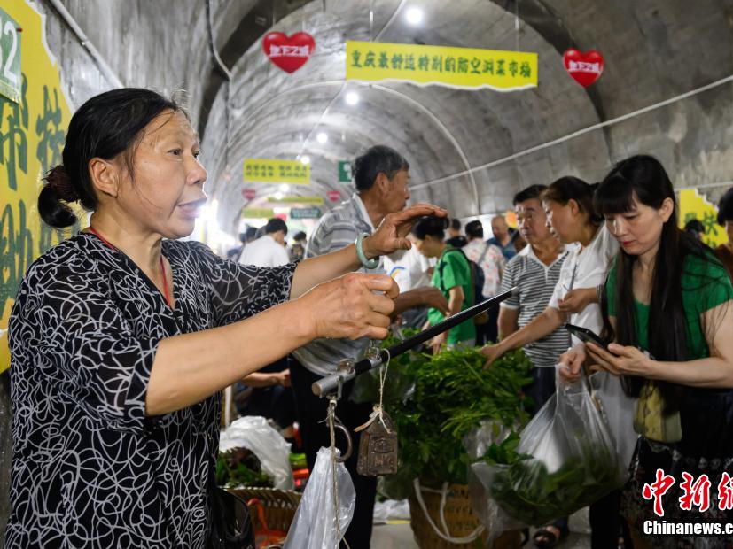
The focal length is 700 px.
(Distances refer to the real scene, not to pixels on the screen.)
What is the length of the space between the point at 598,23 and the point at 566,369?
33.2 feet

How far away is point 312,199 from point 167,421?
106 ft

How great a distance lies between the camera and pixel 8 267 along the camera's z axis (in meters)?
2.21

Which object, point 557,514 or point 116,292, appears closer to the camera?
point 116,292

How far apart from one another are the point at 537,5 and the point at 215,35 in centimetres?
609

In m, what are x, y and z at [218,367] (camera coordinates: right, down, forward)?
(-0.30, 0.19, 1.45)

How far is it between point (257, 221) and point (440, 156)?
2827 centimetres

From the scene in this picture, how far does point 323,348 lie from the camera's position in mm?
3424

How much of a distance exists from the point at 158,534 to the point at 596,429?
7.64 ft

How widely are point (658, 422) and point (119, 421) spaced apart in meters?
2.12

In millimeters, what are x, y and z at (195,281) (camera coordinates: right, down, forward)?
(-504, 20, 2074)

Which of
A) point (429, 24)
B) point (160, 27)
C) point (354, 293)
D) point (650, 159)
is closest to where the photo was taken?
point (354, 293)

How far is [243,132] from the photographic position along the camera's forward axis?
19026 millimetres

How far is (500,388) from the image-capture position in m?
3.91

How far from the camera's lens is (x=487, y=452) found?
3546mm

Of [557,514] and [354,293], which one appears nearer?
[354,293]

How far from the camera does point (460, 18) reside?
13.8 metres

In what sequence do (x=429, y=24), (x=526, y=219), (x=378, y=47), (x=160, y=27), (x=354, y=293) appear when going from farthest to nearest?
(x=429, y=24) → (x=378, y=47) → (x=160, y=27) → (x=526, y=219) → (x=354, y=293)

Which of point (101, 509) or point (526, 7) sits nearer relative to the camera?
point (101, 509)

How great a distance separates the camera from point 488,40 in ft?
46.9

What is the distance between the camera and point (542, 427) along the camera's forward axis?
3499 millimetres

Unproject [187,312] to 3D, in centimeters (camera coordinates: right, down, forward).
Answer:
(-48, 10, 191)

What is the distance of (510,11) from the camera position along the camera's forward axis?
1301 centimetres
